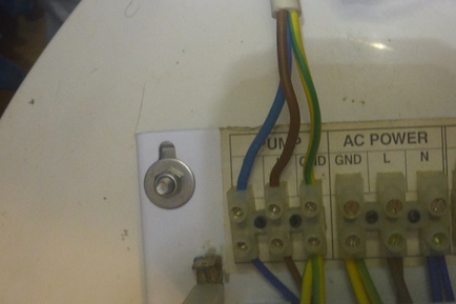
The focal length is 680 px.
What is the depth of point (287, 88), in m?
0.18
